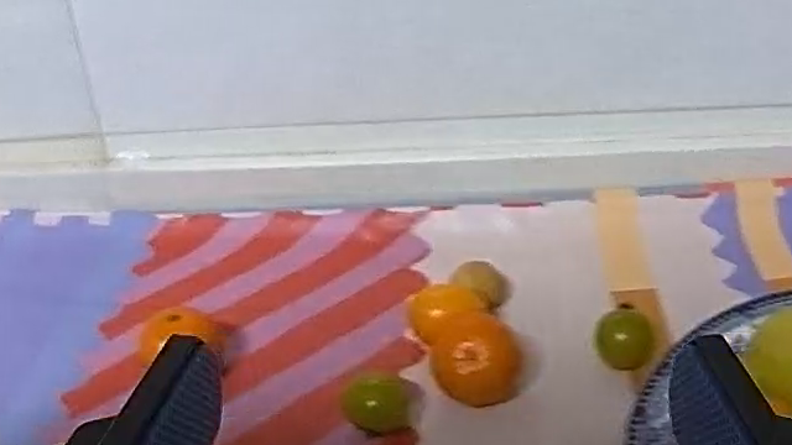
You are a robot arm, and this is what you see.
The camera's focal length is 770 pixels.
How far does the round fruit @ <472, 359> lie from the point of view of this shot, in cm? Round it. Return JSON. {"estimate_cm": 32}
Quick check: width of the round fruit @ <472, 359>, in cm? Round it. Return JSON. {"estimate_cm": 4}
